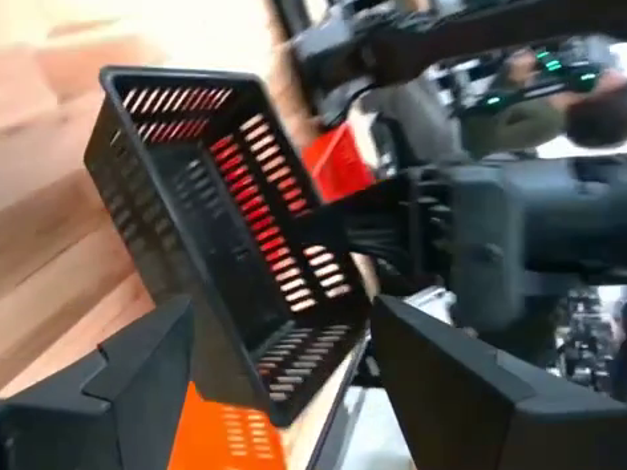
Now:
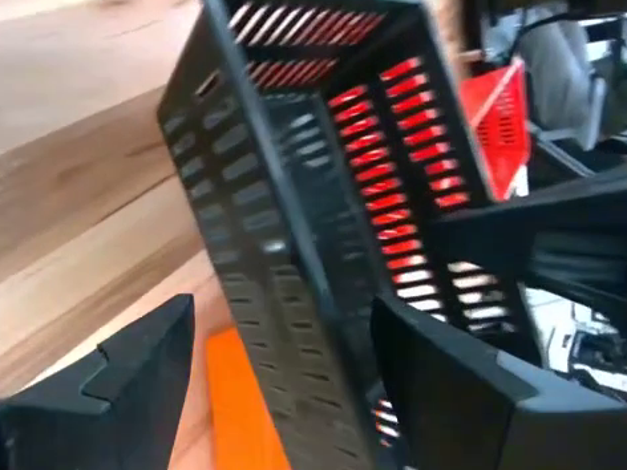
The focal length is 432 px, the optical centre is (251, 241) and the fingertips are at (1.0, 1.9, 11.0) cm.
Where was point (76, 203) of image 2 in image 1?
out of view
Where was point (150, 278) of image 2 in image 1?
[67, 321]
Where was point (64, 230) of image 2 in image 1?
out of view
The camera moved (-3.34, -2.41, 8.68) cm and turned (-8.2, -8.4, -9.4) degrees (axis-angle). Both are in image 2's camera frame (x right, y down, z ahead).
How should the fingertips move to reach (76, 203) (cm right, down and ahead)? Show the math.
Same point in image 1: out of view, so can't triangulate
Depth ≈ 19.0 cm
Right of the camera = (x − centre x) × depth / focal length = (76 − 251) × 19.0 / 432 = -7.7 cm
Down from the camera = (y − centre y) × depth / focal length = (203 − 241) × 19.0 / 432 = -1.7 cm
Offset = (right, down, depth) − fingertips = (-7.7, -1.7, 19.0) − (1.0, 1.9, 11.0) = (-8.7, -3.6, 8.0) cm
Between the fingers? no
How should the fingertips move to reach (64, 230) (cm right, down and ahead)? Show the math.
Same point in image 1: out of view, so can't triangulate
Depth ≈ 18.7 cm
Right of the camera = (x − centre x) × depth / focal length = (64 − 251) × 18.7 / 432 = -8.1 cm
Down from the camera = (y − centre y) × depth / focal length = (230 − 241) × 18.7 / 432 = -0.5 cm
Offset = (right, down, depth) − fingertips = (-8.1, -0.5, 18.7) − (1.0, 1.9, 11.0) = (-9.1, -2.4, 7.7) cm
Between the fingers? no
